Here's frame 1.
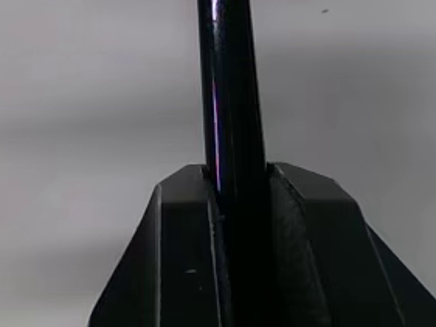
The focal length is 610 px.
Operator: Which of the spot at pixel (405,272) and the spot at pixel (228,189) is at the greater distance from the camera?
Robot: spot at pixel (228,189)
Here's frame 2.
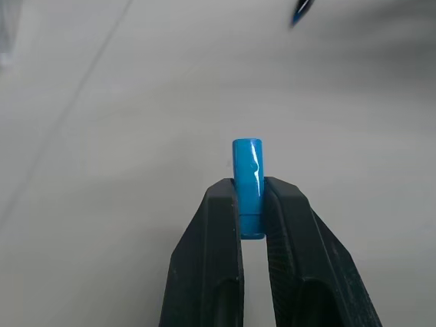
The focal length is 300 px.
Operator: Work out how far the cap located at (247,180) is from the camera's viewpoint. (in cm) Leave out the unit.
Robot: 9.2
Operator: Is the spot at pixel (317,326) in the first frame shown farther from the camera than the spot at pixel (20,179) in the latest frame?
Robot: no
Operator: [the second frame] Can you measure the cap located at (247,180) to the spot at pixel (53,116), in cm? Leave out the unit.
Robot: 16.1
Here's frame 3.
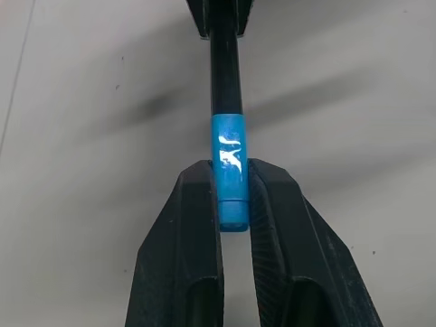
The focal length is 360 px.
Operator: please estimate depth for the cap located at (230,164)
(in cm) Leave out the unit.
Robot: 9.6
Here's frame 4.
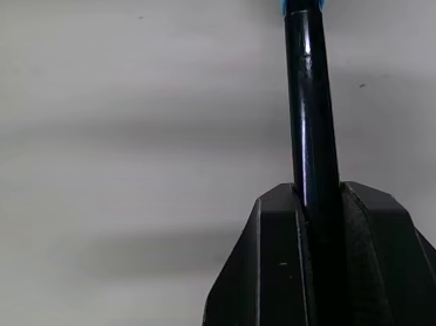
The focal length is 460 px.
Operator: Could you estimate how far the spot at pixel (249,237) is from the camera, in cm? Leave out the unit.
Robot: 7.5
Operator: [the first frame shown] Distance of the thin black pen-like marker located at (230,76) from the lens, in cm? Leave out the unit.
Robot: 9.8
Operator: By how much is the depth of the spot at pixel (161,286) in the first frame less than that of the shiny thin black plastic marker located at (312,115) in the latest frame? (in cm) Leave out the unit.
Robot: 3.1
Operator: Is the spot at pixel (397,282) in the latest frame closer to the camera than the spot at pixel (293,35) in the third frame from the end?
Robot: yes
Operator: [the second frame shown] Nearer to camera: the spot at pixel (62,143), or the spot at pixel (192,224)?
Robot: spot at pixel (192,224)
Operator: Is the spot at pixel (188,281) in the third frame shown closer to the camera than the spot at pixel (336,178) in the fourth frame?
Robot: yes
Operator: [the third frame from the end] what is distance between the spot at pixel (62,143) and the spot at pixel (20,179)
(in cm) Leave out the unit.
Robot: 3.0
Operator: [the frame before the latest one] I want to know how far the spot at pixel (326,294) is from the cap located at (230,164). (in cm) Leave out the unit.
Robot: 4.4
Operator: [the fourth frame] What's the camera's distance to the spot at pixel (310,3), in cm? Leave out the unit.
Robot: 11.0
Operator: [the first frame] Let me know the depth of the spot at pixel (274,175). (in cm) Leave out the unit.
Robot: 9.1
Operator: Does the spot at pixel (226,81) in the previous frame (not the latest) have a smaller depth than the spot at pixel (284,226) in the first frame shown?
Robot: no
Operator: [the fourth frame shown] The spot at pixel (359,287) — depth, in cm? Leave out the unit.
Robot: 7.3
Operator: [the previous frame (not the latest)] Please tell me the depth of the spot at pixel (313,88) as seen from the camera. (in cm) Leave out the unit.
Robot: 17.4
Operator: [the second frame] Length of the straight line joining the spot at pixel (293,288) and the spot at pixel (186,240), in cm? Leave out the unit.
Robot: 2.5
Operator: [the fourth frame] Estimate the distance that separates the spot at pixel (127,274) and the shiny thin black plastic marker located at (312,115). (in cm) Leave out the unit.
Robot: 8.7
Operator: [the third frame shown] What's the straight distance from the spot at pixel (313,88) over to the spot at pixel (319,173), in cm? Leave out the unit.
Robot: 4.6
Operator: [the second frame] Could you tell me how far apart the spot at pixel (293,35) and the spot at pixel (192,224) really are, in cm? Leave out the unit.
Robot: 16.6
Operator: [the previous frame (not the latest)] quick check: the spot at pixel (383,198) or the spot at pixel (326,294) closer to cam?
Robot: spot at pixel (326,294)
